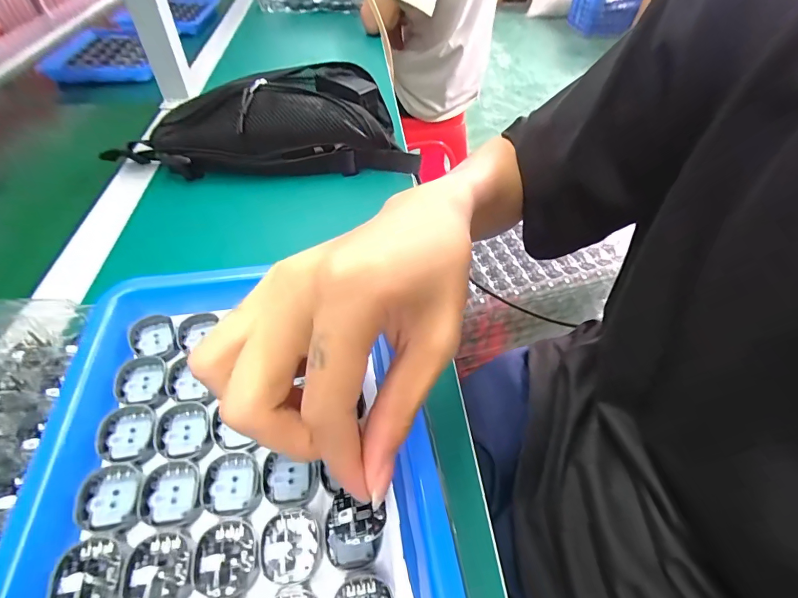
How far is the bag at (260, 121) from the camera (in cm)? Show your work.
Edge pixels: (100, 159), (405, 151)
True size ≈ 36.1 cm
Apparent size = √((405 - 100)² + (159 - 151)²) = 305 px
Focal length ≈ 400 px
Distance = focal length · true size / apparent size = 400 · 36.1 / 305 = 47.3 cm
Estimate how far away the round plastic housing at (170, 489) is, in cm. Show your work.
Edge pixels: (170, 462), (170, 525)
True size ≈ 2.9 cm
Apparent size = 525 - 462 = 63 px
Distance = focal length · true size / apparent size = 400 · 2.9 / 63 = 18.4 cm
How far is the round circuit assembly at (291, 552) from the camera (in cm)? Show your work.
Edge pixels: (290, 510), (290, 584)
True size ≈ 3.2 cm
Apparent size = 584 - 510 = 74 px
Distance = focal length · true size / apparent size = 400 · 3.2 / 74 = 17.3 cm
